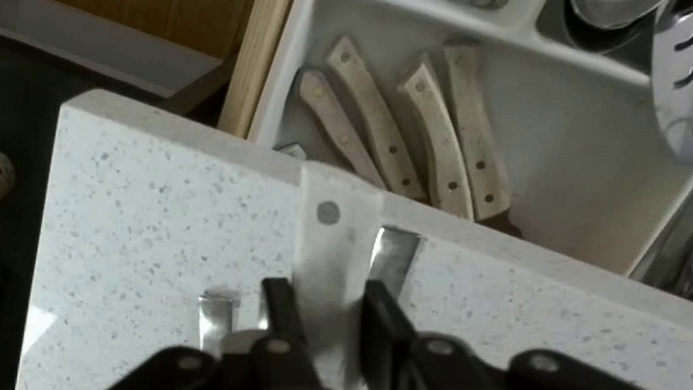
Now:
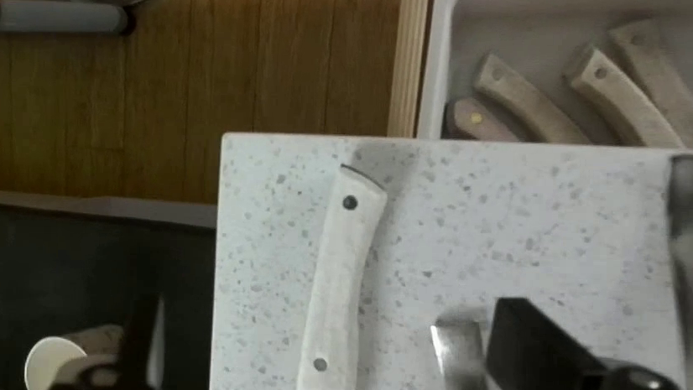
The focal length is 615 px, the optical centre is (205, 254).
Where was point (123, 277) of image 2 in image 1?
[11, 107]
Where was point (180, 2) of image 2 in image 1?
out of view
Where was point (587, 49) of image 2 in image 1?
[420, 59]
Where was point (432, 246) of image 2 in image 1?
[211, 239]
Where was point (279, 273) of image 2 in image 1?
[95, 226]
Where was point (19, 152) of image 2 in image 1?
out of view
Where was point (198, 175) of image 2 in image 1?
out of view
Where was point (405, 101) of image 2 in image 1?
[243, 85]
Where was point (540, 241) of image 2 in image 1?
[285, 257]
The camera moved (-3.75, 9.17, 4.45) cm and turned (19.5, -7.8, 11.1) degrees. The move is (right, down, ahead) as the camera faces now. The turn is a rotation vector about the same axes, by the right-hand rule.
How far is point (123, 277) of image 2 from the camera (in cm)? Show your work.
Same point in image 1: (11, 107)
Lens distortion: small
Without the rotation = (11, 107) rotated by (-19.5, 7.8, -11.1) degrees = (98, 350)
Parallax in y = 350 - 277 = 73 px
Pixels from centre = 350 - 254 = 96 px
Depth = (focal length * move down - pixels from centre * move ahead) / parallax = (615 * 9.17 - 96 * 4.45) / 73 = (5639.55 - 427.2) / 73 = 5212.35 / 73 = 71.4 cm
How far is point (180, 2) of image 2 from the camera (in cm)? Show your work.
Same point in image 1: out of view, so can't triangulate
Depth: about 117.2 cm
